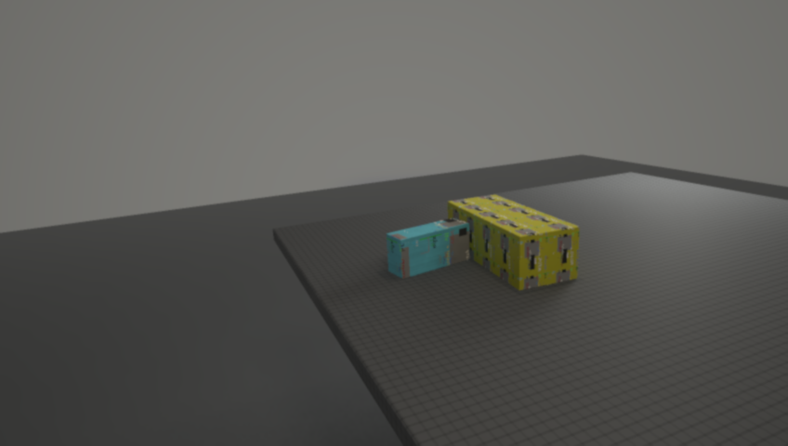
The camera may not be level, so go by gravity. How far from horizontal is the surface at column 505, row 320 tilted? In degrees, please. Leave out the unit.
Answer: 0
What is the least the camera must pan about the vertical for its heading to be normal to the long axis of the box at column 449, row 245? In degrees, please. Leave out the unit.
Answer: 32
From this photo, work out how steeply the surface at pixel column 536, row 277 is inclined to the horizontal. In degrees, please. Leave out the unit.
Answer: 90
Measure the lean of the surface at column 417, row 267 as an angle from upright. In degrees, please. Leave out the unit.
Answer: 0
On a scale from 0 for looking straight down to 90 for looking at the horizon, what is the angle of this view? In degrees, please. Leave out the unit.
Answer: 74
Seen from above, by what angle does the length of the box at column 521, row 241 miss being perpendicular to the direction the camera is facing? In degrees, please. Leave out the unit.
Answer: 71
